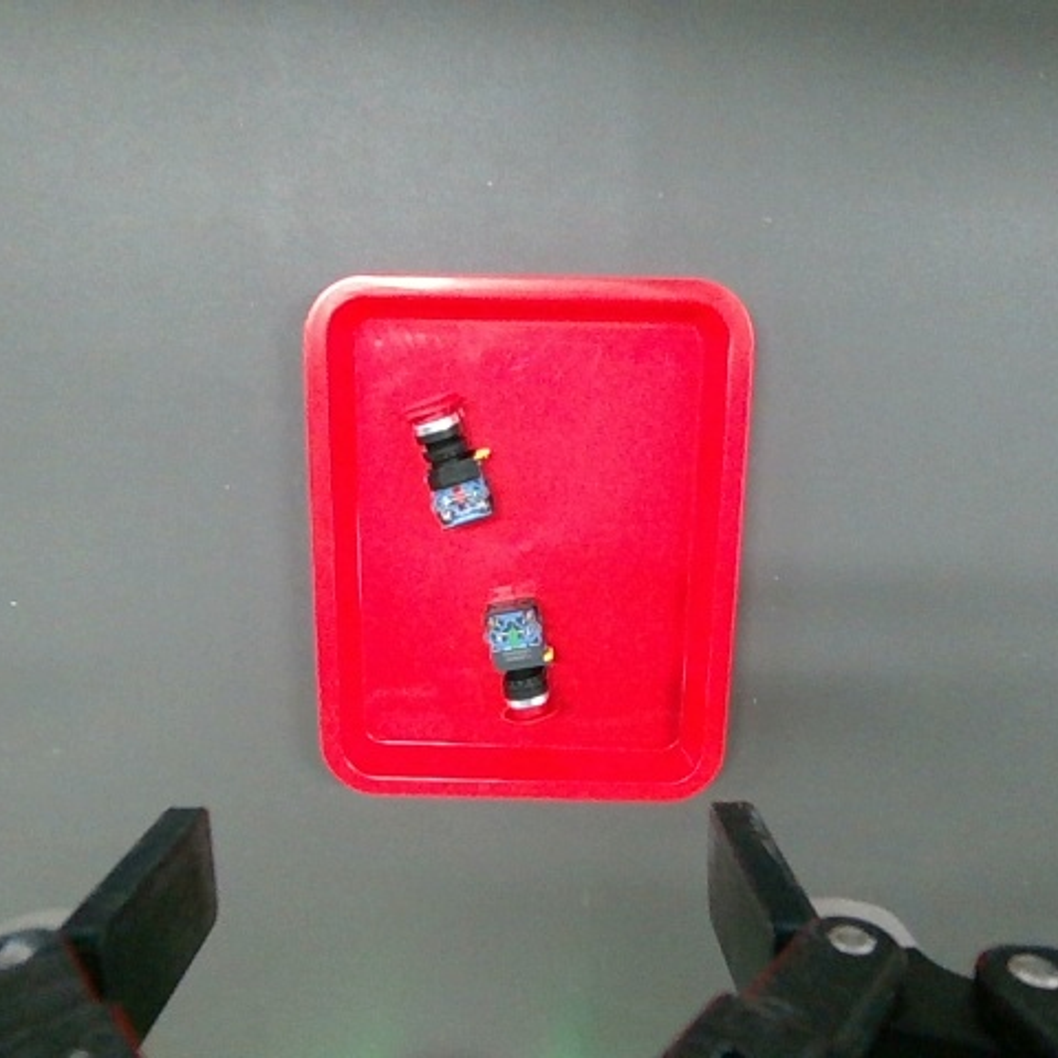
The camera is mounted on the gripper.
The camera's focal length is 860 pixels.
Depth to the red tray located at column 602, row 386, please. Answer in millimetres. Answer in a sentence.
Relative to the camera, the red tray located at column 602, row 386 sits at a depth of 534 mm.

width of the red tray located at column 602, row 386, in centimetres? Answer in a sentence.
In reality, the red tray located at column 602, row 386 is 26.6 cm wide.

